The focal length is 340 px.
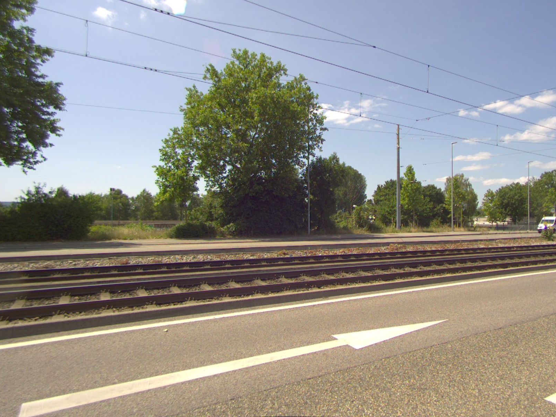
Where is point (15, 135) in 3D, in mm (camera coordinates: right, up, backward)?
(-17014, 4557, -23075)

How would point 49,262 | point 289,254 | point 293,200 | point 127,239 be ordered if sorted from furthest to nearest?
point 293,200 → point 127,239 → point 289,254 → point 49,262

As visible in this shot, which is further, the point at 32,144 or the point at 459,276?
the point at 32,144

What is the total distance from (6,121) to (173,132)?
10170mm

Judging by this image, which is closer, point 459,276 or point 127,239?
point 459,276

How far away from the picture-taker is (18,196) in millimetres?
22157

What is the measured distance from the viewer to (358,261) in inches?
438

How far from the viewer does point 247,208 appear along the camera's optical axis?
28202 millimetres

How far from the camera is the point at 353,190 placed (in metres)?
35.4

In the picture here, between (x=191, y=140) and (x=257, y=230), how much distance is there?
857 centimetres

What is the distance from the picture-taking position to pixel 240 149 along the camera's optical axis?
24.9 meters

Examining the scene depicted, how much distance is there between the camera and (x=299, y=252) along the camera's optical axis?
13694 millimetres

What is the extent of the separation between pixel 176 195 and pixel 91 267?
16691 millimetres

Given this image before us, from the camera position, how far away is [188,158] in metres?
25.4

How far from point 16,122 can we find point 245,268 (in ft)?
67.2

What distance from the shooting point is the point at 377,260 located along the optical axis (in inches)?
450

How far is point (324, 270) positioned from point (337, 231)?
72.8 feet

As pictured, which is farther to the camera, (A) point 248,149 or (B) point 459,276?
(A) point 248,149

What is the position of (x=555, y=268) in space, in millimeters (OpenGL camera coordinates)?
(7867, -1628, -9335)

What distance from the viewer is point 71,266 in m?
9.52

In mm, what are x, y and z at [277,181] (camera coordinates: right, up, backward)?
(-12, 2165, -28316)

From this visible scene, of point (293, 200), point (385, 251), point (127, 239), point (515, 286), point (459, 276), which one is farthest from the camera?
point (293, 200)

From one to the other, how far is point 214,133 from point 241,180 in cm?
635
